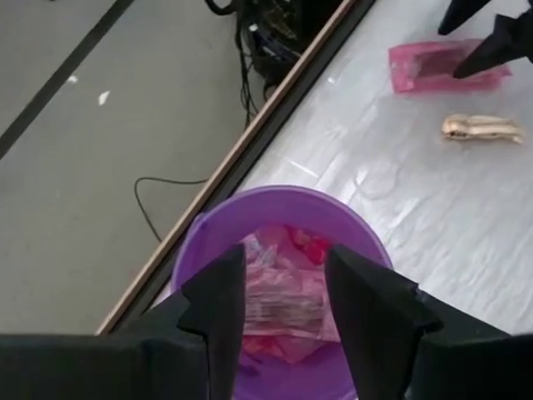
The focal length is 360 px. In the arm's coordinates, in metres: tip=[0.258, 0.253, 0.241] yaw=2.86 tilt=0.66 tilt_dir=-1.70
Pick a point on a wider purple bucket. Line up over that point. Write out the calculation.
Wider purple bucket: at (312, 379)
Spot straight below the gripper: (296, 297)
Error right in the picture ~ 0.008 m
Error up in the picture ~ -0.058 m
Picture right, in the arm's axes = (cos(yaw), sin(yaw)) = (cos(2.86), sin(2.86)) = (-0.961, 0.278)
Picture up, in the arm's axes = (-sin(yaw), cos(yaw)) = (-0.278, -0.961)
Move = error right * picture right + error up * picture up = 0.008 * (-0.961, 0.278) + (-0.058) * (-0.278, -0.961) = (0.008, 0.058) m
New position = tip + move = (0.258, 0.253) + (0.008, 0.058) = (0.266, 0.311) m
Length of the move = sqrt(0.008**2 + 0.058**2) = 0.059 m
Lined up before moving (within 0.02 m)? 0.059 >= 0.02, so no
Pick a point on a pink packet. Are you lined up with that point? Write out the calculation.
Pink packet: at (425, 61)
Spot straight below the gripper: (296, 297)
Error right in the picture ~ 0.145 m
Error up in the picture ~ 0.242 m
Picture right, in the arm's axes = (cos(yaw), sin(yaw)) = (cos(2.86), sin(2.86)) = (-0.961, 0.278)
Picture up, in the arm's axes = (-sin(yaw), cos(yaw)) = (-0.278, -0.961)
Move = error right * picture right + error up * picture up = 0.145 * (-0.961, 0.278) + 0.242 * (-0.278, -0.961) = (-0.207, -0.192) m
New position = tip + move = (0.258, 0.253) + (-0.207, -0.192) = (0.051, 0.061) m
Length of the move = sqrt((-0.207)**2 + (-0.192)**2) = 0.282 m
Lined up (within 0.02 m)? 0.282 >= 0.02, so no
